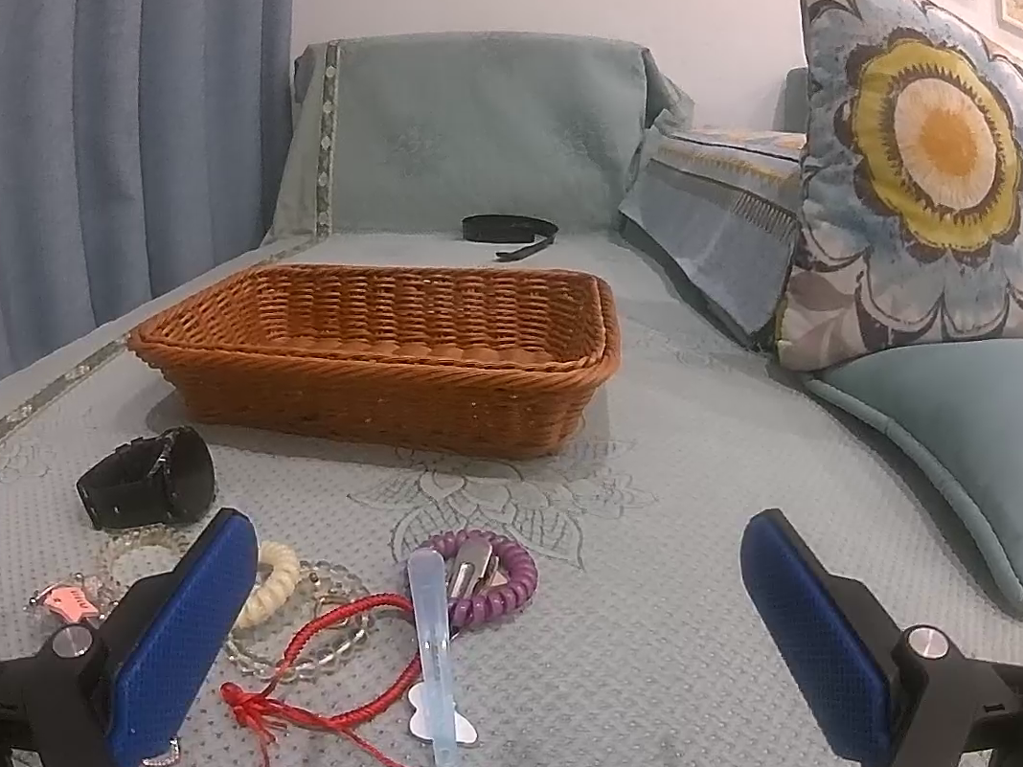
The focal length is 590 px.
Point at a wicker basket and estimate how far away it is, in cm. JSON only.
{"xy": [531, 332], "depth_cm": 44.3}
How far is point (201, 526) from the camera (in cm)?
25.0
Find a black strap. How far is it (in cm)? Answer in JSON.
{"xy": [488, 228], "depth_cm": 110.2}
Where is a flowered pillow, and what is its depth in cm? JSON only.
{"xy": [966, 202], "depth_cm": 34.0}
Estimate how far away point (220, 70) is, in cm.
100.3
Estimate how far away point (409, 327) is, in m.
0.452
